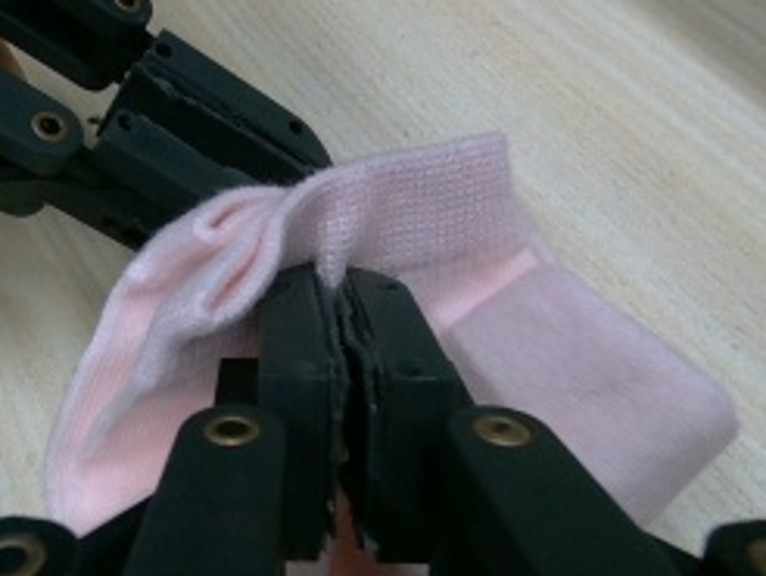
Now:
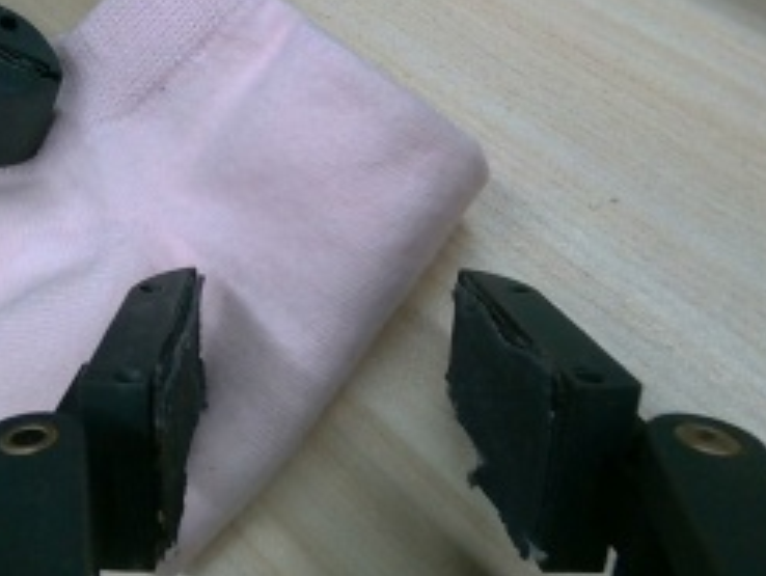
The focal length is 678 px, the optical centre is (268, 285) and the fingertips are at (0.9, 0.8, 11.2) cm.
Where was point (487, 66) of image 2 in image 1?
[713, 292]
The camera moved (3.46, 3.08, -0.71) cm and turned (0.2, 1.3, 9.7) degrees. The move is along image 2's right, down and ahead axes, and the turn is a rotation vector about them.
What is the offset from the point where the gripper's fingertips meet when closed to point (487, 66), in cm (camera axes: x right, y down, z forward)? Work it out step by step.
Match in image 1: (713, 292)
Lens distortion: small
Corrected for the turn = (713, 292) rotated by (-0.2, -1.3, -9.7) degrees = (686, 222)
Parallax in x = 686 - 487 = 199 px
Pixels from centre = 686 - 268 = 418 px
Depth = (focal length * move right - pixels from centre * move ahead) / parallax = (678 * 3.46 - 418 * (-0.71)) / 199 = (2345.88 - (-296.78)) / 199 = 2642.66 / 199 = 13.3 cm
Right of the camera = (x - centre x) * depth / focal length = (487 - 268) * 13.3 / 678 = 4.3 cm
Down from the camera = (y - centre y) * depth / focal length = (66 - 285) * 13.3 / 678 = -4.3 cm
Offset = (right, down, depth) - fingertips = (4.3, -4.3, 13.3) - (0.9, 0.8, 11.2) = (3.4, -5.1, 2.1) cm
Between the fingers? no
